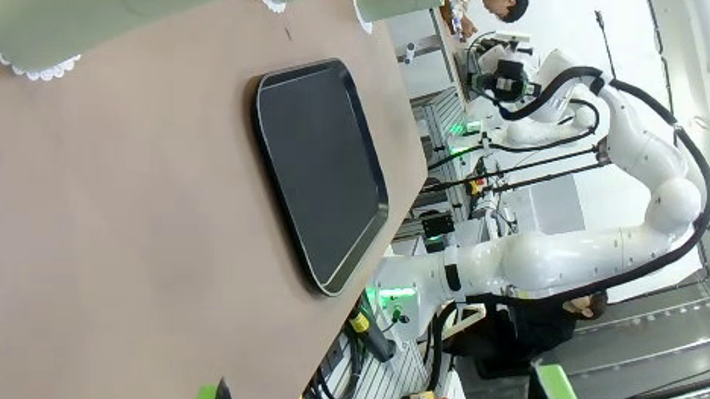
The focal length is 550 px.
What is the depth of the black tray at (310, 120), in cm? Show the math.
Actual size ~ 26.3 cm
Edge pixels: (293, 68), (354, 267)
Apparent size = sqrt((354 - 293)**2 + (267 - 68)**2) = 208 px
Distance from the camera = focal length * actual size / apparent size = 550 * 26.3 / 208 = 69.5 cm
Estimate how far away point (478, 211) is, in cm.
299.5
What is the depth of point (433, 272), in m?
1.147
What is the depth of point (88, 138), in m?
0.329
